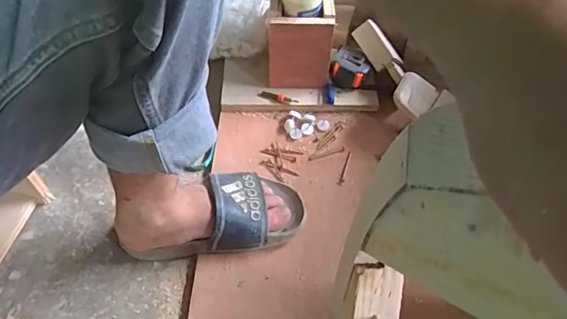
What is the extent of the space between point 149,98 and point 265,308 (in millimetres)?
336

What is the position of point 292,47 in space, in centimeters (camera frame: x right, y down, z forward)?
(1.4, -17.0, 67.4)

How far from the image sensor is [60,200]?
0.658m

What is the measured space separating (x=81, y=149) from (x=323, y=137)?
393 millimetres

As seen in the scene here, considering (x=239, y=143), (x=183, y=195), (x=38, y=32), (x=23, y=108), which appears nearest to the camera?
(x=38, y=32)

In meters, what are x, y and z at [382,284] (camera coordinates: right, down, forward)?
(0.080, 0.101, 0.358)

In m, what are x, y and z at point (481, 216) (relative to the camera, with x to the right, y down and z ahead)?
(0.078, 0.023, 0.175)

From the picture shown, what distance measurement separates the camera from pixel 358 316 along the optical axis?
0.360 m

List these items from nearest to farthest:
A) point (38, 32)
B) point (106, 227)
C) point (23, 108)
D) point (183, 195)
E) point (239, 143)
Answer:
point (38, 32)
point (23, 108)
point (183, 195)
point (106, 227)
point (239, 143)

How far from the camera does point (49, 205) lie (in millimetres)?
649

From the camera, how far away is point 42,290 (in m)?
0.577

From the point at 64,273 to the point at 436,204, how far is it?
537mm

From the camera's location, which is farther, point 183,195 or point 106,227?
point 106,227

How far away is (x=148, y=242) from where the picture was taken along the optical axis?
0.563 metres

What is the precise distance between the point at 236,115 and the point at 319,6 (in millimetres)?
220

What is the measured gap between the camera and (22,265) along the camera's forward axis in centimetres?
59.9

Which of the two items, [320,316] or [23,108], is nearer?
[23,108]

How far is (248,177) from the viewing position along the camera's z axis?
0.617m

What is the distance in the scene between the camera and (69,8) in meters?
0.254

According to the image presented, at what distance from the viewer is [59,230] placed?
0.630 metres

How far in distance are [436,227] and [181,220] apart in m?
0.378

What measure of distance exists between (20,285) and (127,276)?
0.448 feet

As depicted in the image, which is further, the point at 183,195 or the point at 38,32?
the point at 183,195
